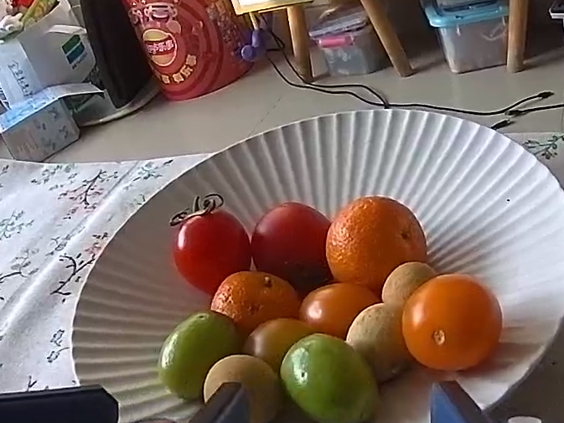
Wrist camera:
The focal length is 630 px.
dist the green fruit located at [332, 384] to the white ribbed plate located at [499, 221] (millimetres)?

107 mm.

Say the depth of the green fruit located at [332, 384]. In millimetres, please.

188 mm.

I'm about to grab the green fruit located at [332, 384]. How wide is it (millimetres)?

33 mm.

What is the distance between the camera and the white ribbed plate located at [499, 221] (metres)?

0.251 m.

